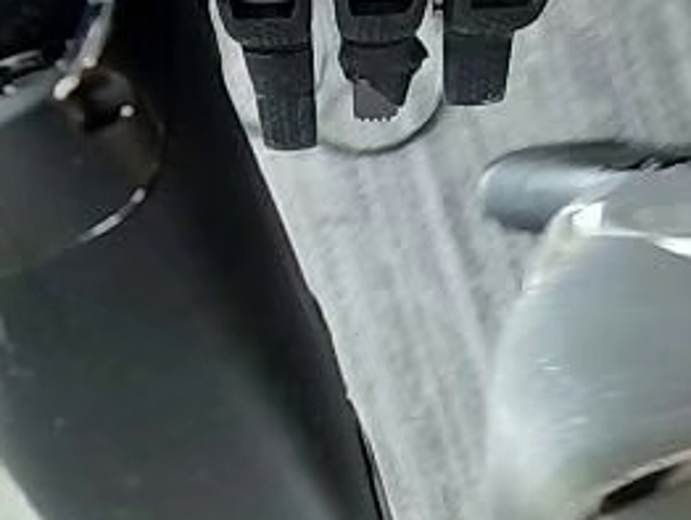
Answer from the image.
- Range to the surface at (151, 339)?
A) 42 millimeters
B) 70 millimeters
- B)
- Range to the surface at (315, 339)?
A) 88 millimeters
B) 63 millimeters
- A)
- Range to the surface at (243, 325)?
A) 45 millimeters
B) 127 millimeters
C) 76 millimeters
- C)
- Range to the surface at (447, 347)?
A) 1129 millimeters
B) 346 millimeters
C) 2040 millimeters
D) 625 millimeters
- D)
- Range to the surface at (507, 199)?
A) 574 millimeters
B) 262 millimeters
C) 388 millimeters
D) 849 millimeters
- A)
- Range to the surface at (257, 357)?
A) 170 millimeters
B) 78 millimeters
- B)
